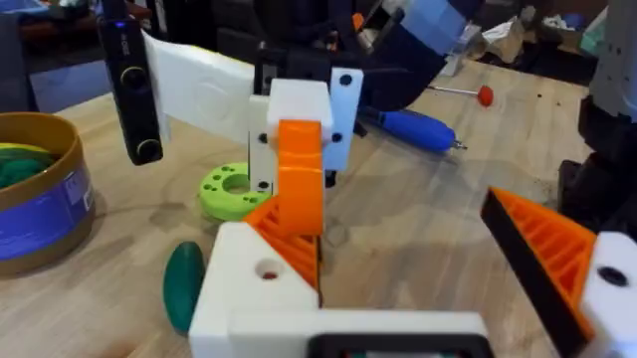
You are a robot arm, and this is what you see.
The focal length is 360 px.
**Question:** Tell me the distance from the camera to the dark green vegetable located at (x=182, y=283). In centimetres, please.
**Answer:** 29.7 centimetres

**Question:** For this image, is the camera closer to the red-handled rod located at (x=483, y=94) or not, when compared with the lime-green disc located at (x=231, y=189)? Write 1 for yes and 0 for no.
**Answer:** 0

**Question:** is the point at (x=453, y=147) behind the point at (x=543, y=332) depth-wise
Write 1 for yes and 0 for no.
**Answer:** 1

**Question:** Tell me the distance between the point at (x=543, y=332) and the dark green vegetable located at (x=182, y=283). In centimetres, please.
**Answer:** 31.4 centimetres

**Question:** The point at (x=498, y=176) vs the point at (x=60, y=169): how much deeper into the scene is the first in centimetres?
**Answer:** 20.2 centimetres

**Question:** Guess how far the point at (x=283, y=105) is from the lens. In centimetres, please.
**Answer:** 18.1 centimetres

